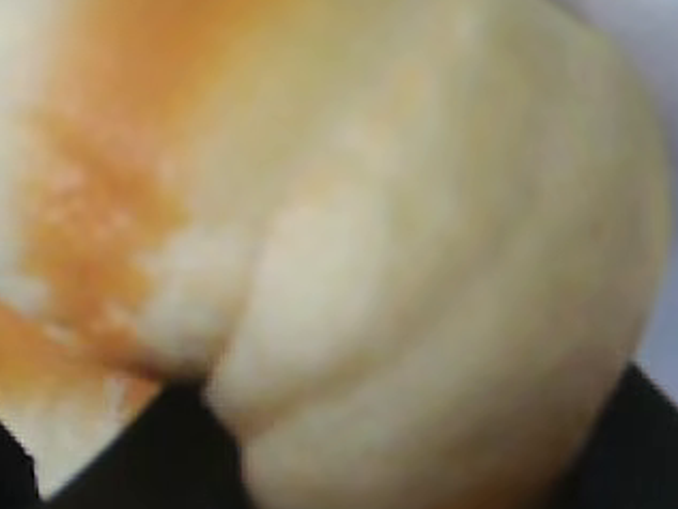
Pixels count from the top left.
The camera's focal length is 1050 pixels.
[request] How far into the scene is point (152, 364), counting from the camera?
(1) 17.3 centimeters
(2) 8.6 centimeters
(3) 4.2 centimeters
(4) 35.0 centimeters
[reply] (2)
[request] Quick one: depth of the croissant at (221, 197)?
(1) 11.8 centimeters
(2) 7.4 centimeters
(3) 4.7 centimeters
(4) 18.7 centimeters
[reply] (2)
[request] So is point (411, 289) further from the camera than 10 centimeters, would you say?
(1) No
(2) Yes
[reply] (1)
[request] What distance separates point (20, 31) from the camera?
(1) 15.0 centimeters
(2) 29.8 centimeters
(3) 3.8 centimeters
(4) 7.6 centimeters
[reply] (4)
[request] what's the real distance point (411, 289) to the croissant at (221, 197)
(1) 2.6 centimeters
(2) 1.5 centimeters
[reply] (2)
